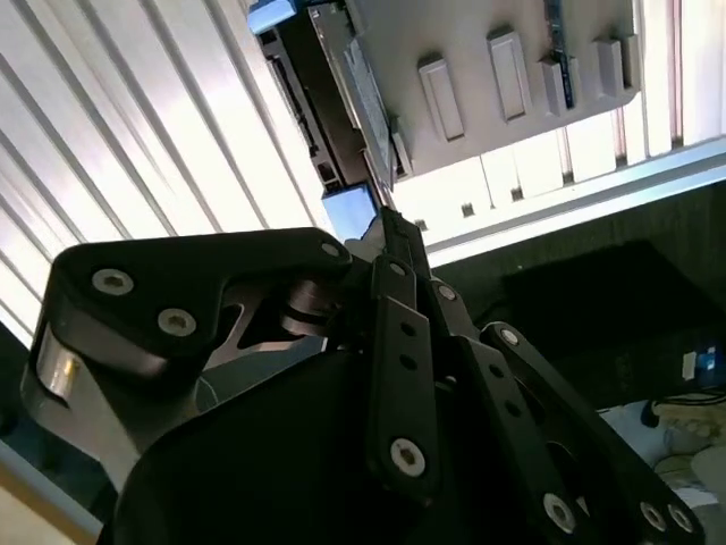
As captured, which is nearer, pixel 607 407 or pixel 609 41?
pixel 609 41

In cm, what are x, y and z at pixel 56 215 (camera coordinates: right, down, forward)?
(-25.7, -4.5, 37.4)

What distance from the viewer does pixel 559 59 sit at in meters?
0.276

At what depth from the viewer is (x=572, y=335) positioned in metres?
1.077

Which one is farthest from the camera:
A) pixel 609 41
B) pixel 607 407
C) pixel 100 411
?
pixel 607 407

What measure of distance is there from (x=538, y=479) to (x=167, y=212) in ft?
1.189

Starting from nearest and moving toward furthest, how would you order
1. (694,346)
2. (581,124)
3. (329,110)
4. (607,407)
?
1. (329,110)
2. (581,124)
3. (694,346)
4. (607,407)

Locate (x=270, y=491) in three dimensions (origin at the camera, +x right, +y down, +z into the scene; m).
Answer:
(-0.012, 0.030, 0.061)

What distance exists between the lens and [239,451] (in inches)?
2.53

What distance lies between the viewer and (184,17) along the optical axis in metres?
0.295

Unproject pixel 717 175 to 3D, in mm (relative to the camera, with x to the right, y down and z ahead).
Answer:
(270, -71, 337)

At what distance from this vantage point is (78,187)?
1.182 feet

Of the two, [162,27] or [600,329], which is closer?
[162,27]

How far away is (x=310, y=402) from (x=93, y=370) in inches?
1.45

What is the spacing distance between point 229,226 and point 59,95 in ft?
0.497

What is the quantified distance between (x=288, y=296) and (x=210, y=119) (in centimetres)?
26.5

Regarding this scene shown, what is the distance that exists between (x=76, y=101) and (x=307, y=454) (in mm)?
358

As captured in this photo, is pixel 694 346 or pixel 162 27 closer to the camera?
pixel 162 27

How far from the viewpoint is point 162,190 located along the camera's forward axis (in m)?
0.360

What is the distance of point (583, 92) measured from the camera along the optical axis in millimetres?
302

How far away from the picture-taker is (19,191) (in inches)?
14.28

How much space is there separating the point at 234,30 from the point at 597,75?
243 millimetres

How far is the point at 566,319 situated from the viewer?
3.698 feet
